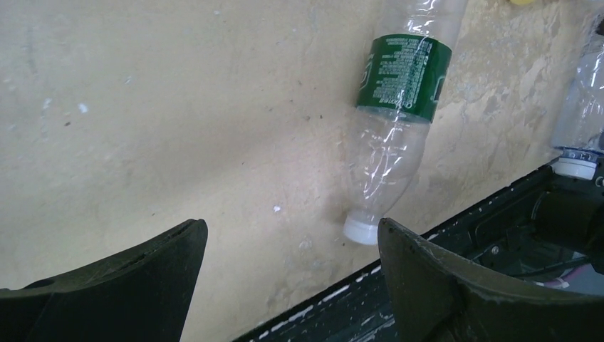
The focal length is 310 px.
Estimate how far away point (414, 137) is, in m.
0.232
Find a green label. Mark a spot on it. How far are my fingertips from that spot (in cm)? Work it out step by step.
Where the fingertips would meet: pixel (291, 223), depth ≈ 14.8 cm
Green label: pixel (409, 58), depth ≈ 21.9 cm
Ahead = object depth − fingertip depth = 21.9 − 14.8 = 7.1 cm
Right of the fingertips ≈ 8.2 cm
Down from the fingertips ≈ -10.7 cm
Total distance = √(ahead² + right² + down²) = √(7.1² + 8.2² + (-10.7)²) = 15.2 cm
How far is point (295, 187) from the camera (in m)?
0.275
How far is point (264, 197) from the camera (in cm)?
26.8
